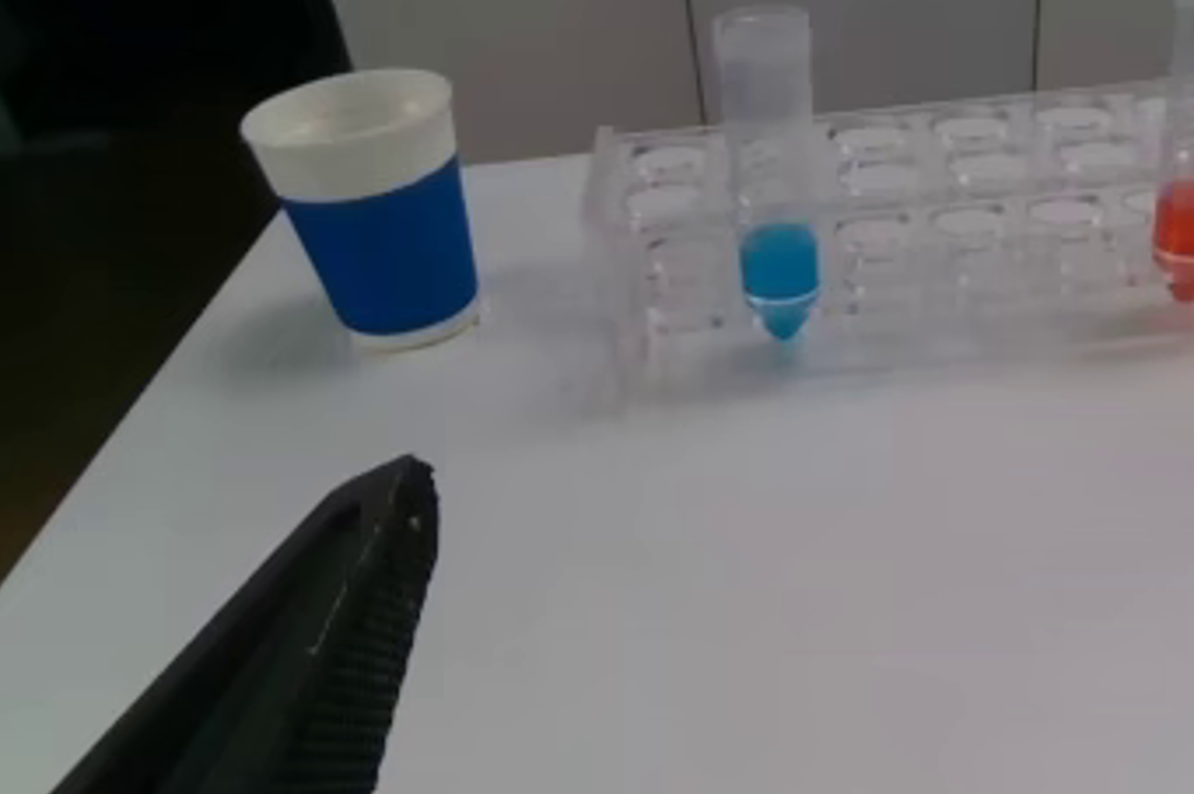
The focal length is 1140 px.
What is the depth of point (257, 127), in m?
0.42
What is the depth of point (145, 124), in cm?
303.2
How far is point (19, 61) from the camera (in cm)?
299.9
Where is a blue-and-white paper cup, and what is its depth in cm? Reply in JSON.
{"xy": [365, 225], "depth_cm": 42.2}
